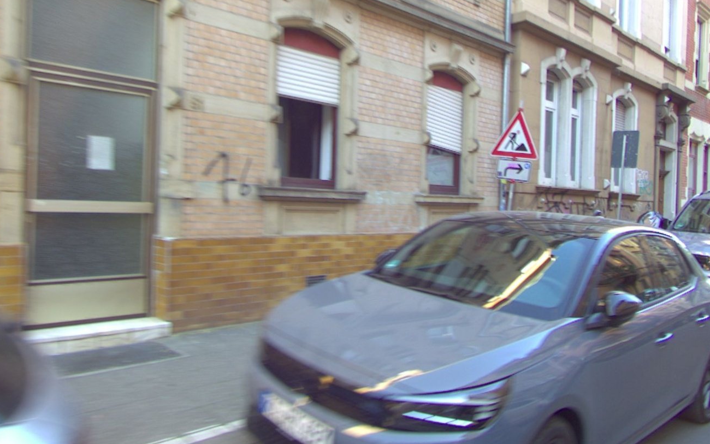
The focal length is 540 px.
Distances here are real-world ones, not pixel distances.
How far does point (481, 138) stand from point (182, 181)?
550 cm

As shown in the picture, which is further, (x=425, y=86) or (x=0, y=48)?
(x=425, y=86)

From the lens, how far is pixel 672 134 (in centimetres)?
1665

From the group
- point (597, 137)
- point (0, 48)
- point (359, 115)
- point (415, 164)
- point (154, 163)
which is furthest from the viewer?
point (597, 137)

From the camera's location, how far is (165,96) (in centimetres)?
524

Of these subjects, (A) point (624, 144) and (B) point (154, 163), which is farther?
(A) point (624, 144)

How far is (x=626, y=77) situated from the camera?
1349cm

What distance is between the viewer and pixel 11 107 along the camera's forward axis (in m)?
4.19

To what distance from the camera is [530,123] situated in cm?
1002

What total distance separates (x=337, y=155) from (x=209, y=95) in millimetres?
2106

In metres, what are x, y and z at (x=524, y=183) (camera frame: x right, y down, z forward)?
(2.87, -0.65, 9.60)

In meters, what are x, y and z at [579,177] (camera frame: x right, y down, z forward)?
(4.77, -0.93, 12.13)

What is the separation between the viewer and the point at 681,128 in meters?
16.6

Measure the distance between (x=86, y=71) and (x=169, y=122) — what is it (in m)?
0.87

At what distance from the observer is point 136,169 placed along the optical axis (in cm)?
514

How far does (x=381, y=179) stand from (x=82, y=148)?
3.96m

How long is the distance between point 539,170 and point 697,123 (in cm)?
1029

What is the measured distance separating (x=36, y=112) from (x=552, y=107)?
959cm

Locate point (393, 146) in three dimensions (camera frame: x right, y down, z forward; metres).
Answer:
(0.52, -1.02, 7.62)

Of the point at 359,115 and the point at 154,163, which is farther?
the point at 359,115

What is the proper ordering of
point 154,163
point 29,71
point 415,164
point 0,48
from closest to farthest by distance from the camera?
point 0,48 < point 29,71 < point 154,163 < point 415,164

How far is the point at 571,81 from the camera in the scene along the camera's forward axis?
36.6 ft

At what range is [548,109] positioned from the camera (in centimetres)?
1150
